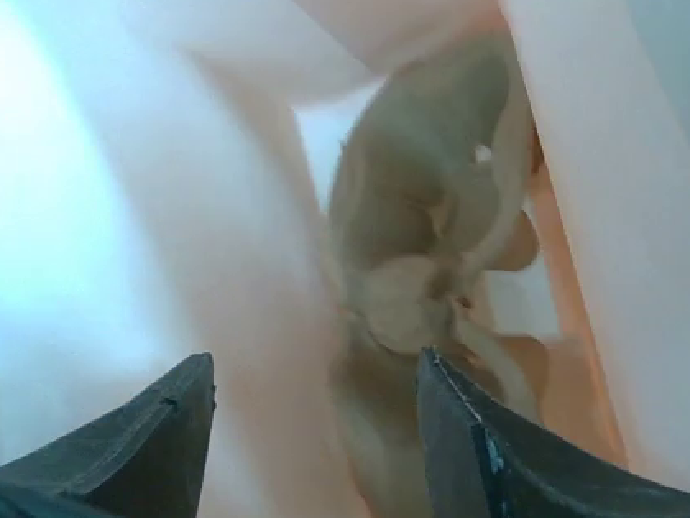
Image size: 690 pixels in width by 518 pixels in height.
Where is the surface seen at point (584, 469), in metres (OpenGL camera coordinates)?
(0.030, -0.027, -0.082)

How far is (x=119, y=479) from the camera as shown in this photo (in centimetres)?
8.0

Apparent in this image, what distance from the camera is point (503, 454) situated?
0.087 m

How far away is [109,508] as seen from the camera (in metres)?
0.076

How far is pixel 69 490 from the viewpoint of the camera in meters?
0.070

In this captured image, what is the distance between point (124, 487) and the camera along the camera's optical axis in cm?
8.1

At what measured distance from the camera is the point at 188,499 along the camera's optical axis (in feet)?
0.388

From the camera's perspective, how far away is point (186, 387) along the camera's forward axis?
119mm

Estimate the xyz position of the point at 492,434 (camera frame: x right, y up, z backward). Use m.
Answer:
(0.022, -0.026, -0.094)

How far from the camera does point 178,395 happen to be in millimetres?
113

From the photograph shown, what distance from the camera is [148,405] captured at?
0.106 meters
